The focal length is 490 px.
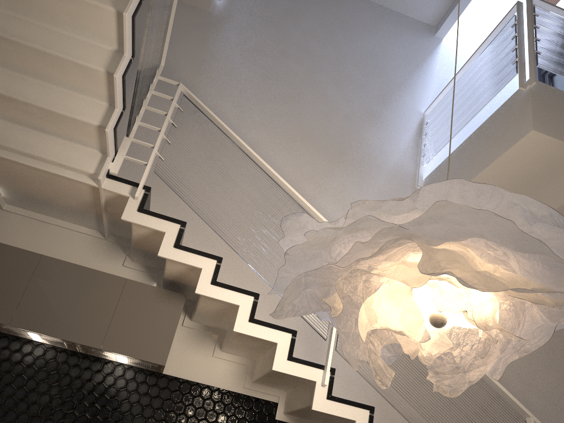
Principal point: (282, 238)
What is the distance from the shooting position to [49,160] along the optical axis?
10.2 ft

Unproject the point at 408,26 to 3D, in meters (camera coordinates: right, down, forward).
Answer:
(1.58, -2.64, 6.08)

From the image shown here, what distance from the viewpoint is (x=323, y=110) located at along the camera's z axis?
5.15 meters

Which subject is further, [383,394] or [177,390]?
[177,390]

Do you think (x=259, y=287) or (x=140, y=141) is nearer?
(x=140, y=141)

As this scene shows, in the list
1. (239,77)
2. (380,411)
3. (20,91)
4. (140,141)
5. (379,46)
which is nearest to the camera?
(20,91)

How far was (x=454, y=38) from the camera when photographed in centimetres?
622

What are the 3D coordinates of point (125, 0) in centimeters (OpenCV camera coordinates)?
(-84, -129, 264)

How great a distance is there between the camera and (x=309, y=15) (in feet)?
18.6

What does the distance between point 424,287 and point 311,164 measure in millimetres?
3442

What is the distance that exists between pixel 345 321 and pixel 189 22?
4.41 meters

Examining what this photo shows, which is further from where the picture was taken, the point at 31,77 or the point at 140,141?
the point at 140,141

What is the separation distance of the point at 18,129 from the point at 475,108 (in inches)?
144

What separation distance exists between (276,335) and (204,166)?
1.26m

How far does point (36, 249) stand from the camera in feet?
12.4

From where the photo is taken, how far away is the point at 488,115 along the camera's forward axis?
5818 millimetres

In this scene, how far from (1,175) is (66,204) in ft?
1.50

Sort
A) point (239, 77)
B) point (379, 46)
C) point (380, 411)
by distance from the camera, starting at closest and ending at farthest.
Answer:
point (380, 411), point (239, 77), point (379, 46)

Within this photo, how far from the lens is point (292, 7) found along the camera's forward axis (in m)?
5.64

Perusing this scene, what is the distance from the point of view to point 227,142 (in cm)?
352

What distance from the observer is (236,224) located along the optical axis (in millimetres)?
3277

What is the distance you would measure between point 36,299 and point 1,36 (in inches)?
65.1

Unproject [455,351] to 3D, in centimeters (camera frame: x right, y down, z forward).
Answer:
(57, 38, 162)
